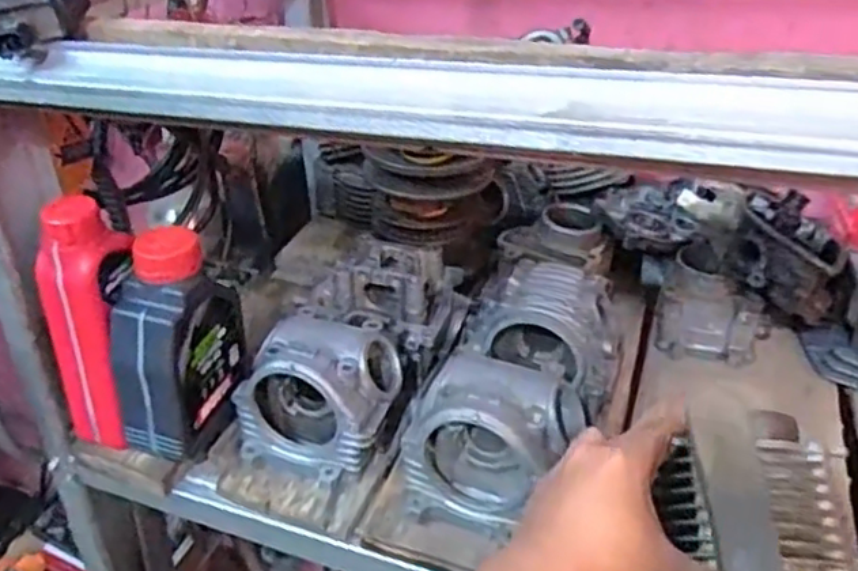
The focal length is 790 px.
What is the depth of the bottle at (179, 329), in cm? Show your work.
Edges: (177, 226), (177, 461)
Physical span ≈ 20.3 cm
Span in the image = 461 - 226 = 235 px
Distance from the camera = focal length · physical span / span in the image = 790 · 20.3 / 235 = 68.2 cm
